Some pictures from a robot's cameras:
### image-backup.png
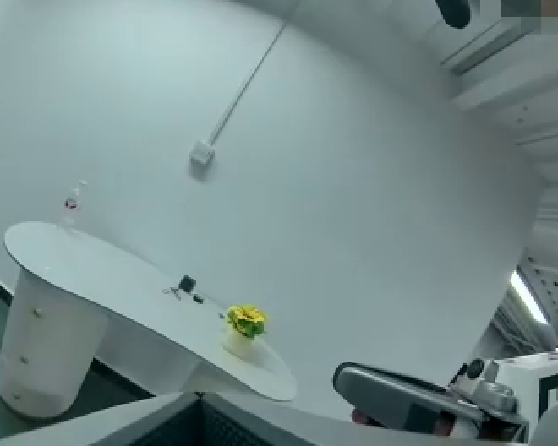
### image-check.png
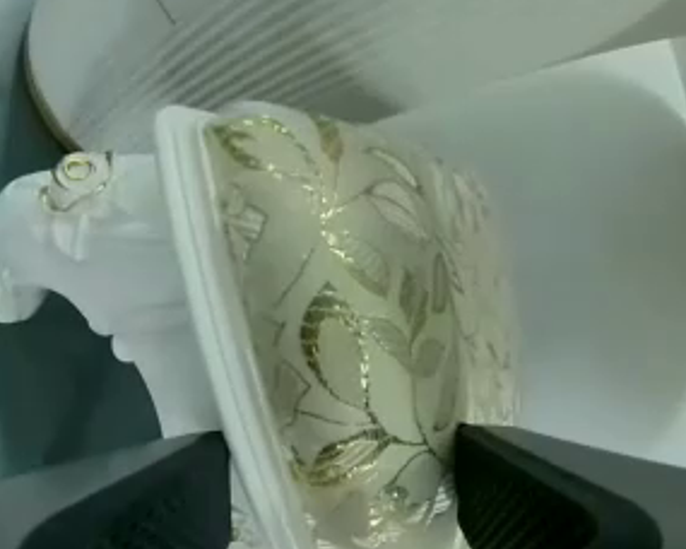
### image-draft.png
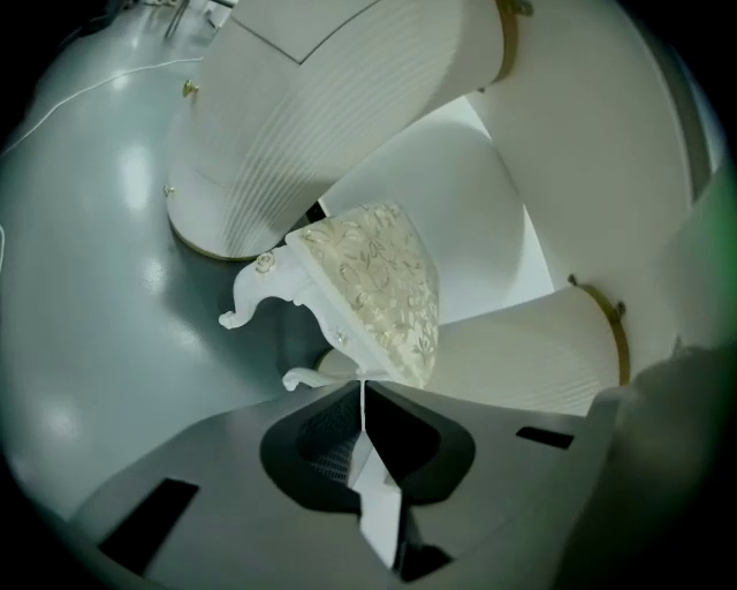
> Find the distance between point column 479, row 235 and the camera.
It's about 483 mm away.
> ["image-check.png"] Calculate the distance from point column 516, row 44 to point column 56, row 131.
Somewhere around 491 mm.
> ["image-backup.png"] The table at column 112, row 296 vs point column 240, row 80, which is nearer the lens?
The table at column 112, row 296 is the nearer one.
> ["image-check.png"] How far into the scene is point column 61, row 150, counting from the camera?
370 mm from the camera.
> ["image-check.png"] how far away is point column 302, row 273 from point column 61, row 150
Somewhere around 472 mm.
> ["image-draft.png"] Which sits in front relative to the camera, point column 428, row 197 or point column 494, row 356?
Point column 494, row 356, by the look of it.
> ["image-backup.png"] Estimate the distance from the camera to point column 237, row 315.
It's about 817 mm away.
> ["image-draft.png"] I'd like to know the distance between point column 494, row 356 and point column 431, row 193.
I get 496 mm.
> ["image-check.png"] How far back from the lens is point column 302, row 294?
It's about 79 mm away.
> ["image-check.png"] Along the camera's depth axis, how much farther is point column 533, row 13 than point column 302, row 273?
122 mm behind.
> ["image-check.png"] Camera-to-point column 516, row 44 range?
Estimated at 241 mm.
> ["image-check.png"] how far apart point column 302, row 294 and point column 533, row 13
Roughly 267 mm.
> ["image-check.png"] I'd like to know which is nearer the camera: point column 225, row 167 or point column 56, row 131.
Point column 225, row 167 is closer.
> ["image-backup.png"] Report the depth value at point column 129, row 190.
Roughly 1109 mm.
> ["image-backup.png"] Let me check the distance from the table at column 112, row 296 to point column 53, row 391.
Estimated: 547 mm.
